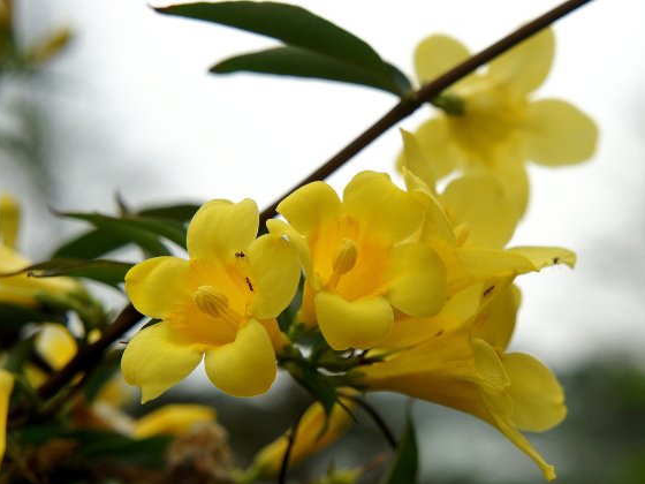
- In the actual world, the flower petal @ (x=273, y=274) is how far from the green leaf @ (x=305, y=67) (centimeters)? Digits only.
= 6.5
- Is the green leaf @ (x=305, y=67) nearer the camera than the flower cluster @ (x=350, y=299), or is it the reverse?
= flower cluster
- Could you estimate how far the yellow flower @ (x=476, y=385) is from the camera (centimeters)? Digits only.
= 20.0
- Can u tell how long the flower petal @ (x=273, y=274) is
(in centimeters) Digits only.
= 1.1
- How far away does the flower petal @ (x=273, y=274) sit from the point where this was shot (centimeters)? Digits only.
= 18.2
